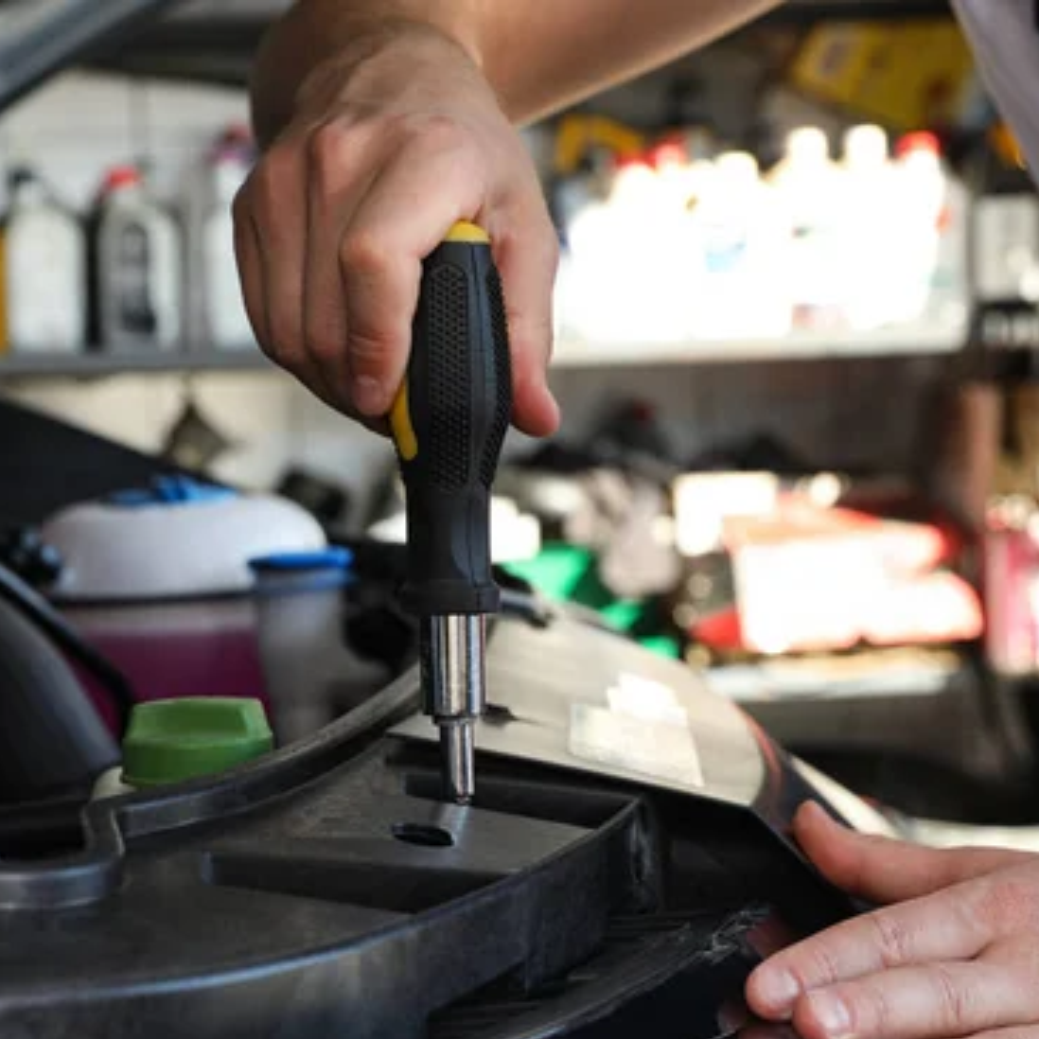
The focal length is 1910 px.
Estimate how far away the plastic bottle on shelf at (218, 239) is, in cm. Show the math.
Edge pixels: (231, 126), (232, 350)
Real span ~ 36.4 cm
Span in pixels = sqrt((232 - 231)**2 + (350 - 126)**2) = 224 px
Distance = focal length * real span / span in pixels = 1910 * 36.4 / 224 = 310.4 cm
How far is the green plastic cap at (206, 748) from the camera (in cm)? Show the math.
Edge pixels: (120, 749), (270, 724)
Real span ~ 5.4 cm
Span in pixels = sqrt((270 - 120)**2 + (749 - 724)**2) = 152 px
Distance = focal length * real span / span in pixels = 1910 * 5.4 / 152 = 67.9 cm
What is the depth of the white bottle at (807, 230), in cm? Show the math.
Edge pixels: (797, 127), (826, 332)
Real span ~ 34.1 cm
Span in pixels = sqrt((826 - 797)**2 + (332 - 127)**2) = 207 px
Distance = focal length * real span / span in pixels = 1910 * 34.1 / 207 = 314.6 cm
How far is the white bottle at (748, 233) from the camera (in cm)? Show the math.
Edge pixels: (736, 151), (746, 340)
Real span ~ 31.0 cm
Span in pixels = sqrt((746 - 736)**2 + (340 - 151)**2) = 189 px
Distance = focal length * real span / span in pixels = 1910 * 31.0 / 189 = 313.3 cm
